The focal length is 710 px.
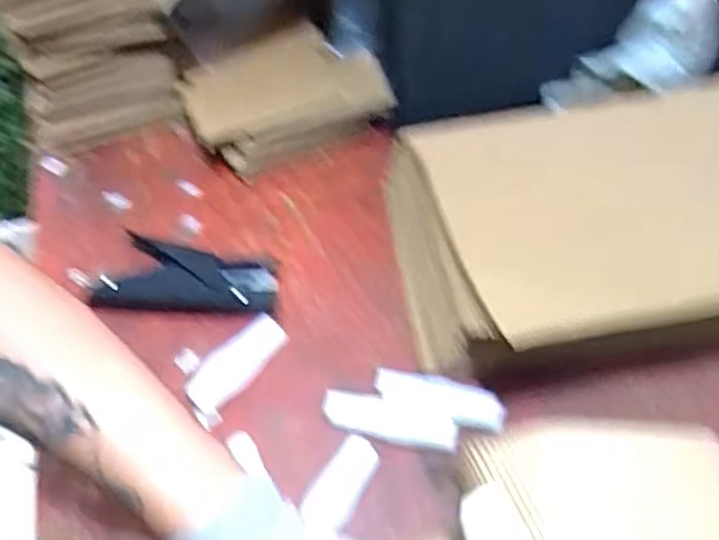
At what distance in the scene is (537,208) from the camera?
0.571 meters

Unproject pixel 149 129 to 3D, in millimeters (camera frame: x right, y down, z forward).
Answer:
(-215, -144, 734)

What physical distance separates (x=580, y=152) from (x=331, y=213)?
8.98 inches

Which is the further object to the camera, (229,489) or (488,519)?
(229,489)

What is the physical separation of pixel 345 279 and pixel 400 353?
9.3cm

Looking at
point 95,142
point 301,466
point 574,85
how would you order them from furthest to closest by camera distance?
point 95,142 > point 574,85 > point 301,466

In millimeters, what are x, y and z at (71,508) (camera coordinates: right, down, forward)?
(-136, 112, 338)

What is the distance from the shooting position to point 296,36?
756 mm

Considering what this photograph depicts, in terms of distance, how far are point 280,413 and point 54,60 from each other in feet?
1.496

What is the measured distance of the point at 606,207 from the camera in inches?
22.63

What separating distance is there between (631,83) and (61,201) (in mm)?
540

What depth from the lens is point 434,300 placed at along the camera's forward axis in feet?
1.844

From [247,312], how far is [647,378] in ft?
1.065

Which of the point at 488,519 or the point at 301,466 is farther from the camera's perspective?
the point at 301,466

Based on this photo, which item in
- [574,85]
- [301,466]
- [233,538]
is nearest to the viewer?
[233,538]

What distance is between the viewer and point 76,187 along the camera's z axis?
696 millimetres

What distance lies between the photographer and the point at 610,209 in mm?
575

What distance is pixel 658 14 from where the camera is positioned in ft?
1.975

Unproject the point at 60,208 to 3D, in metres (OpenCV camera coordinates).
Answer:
(-0.283, -0.058, 0.679)

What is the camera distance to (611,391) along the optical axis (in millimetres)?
554

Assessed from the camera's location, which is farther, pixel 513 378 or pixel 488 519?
pixel 513 378

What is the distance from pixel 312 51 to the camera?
29.24 inches

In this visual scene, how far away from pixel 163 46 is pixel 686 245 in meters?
0.538
